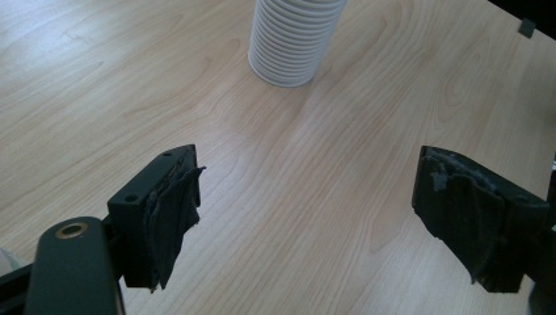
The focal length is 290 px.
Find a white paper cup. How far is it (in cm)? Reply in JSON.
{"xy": [294, 22], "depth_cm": 22.1}
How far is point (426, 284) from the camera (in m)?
0.220
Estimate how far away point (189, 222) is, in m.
0.088
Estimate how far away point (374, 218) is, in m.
0.236
